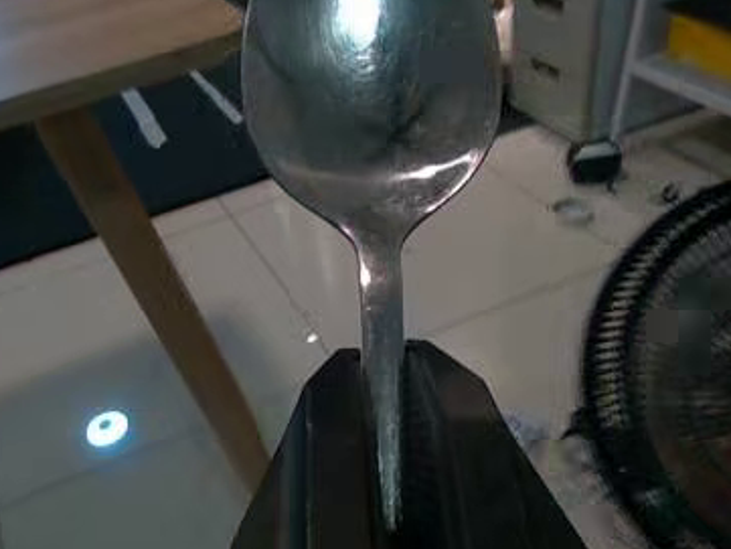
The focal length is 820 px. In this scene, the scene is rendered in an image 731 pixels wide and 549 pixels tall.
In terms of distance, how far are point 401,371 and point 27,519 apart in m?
1.092

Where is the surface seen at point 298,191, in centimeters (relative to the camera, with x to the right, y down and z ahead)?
(-1.0, -1.3, 12.5)

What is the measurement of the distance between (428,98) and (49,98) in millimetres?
419

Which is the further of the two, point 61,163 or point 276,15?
point 61,163

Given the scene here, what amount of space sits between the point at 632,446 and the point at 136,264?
400mm

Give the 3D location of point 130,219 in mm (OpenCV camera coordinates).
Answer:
(-187, -43, 645)

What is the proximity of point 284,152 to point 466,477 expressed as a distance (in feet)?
0.210

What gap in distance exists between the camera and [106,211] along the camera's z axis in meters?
0.635

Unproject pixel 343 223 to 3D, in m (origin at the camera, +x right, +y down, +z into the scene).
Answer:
(-0.003, -0.007, 0.121)

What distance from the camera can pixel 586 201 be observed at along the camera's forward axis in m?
1.524

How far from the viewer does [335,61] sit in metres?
0.120

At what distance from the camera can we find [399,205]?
0.119 metres

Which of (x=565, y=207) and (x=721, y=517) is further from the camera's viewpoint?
(x=565, y=207)

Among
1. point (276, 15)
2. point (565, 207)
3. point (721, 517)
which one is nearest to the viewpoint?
point (276, 15)

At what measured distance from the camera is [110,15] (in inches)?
22.65

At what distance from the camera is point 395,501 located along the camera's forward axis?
0.085 m

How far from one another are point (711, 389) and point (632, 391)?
0.050 metres

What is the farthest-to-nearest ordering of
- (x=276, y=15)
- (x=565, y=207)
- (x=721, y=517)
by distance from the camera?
(x=565, y=207) → (x=721, y=517) → (x=276, y=15)

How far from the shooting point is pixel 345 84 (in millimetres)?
120

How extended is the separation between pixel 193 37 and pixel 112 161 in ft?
0.521

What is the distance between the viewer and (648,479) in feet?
1.970

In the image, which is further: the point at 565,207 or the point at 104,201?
the point at 565,207

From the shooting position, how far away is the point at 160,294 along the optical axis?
0.683m
